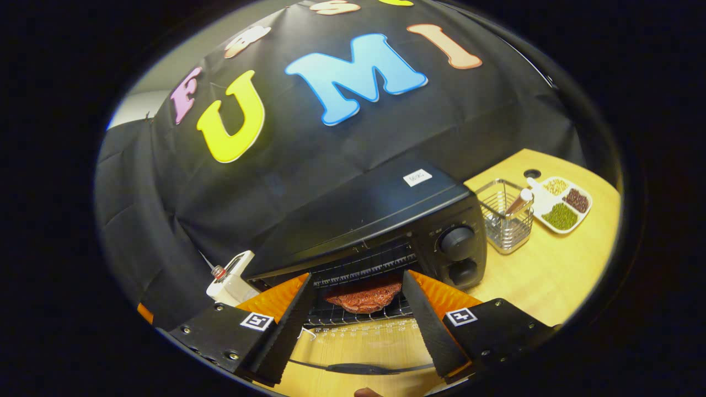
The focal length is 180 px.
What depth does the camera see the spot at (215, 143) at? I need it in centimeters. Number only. 44.0
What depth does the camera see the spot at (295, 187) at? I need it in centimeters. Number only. 51.9
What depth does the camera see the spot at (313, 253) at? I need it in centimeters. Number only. 16.7
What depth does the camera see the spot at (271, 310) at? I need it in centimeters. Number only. 7.8
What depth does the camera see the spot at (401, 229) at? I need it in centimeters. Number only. 14.1
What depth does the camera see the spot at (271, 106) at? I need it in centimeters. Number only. 40.7
